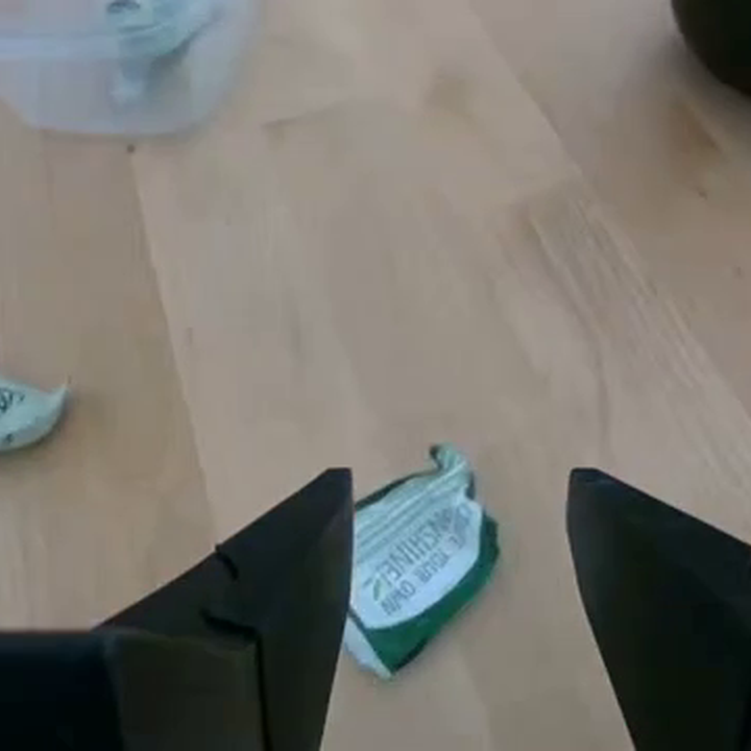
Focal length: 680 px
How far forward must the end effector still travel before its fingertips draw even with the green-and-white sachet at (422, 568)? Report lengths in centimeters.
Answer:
Roughly 3.6 centimeters.
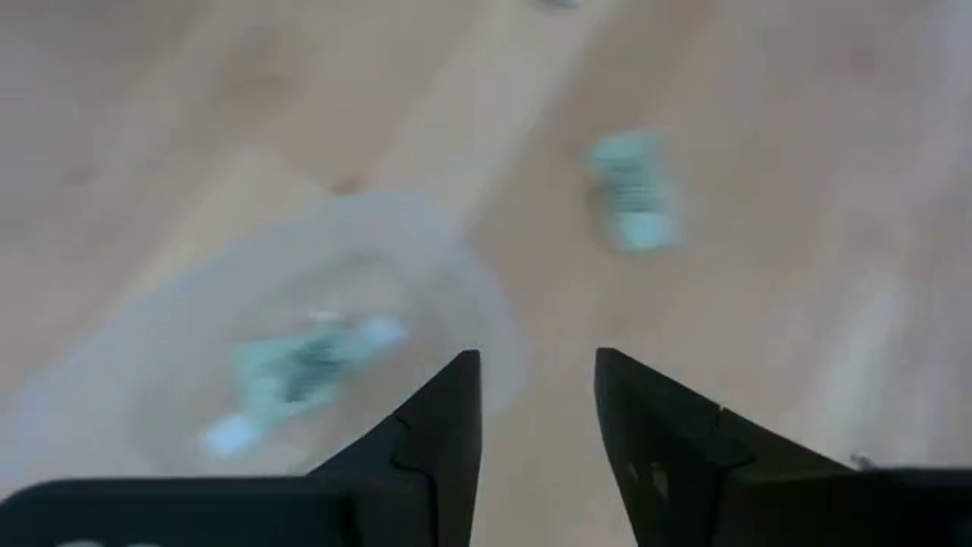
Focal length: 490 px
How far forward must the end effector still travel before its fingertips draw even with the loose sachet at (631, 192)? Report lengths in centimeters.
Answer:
Roughly 15.2 centimeters.
